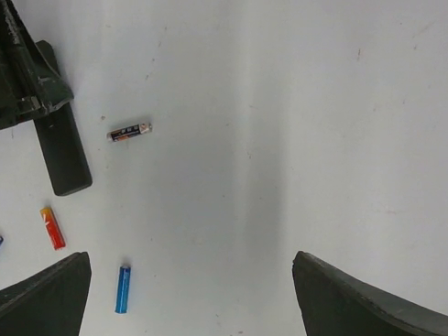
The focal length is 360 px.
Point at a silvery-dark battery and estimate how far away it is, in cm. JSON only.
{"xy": [130, 132], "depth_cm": 32.4}
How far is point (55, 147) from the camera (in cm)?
34.1
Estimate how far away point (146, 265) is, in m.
0.332
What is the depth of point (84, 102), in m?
0.345
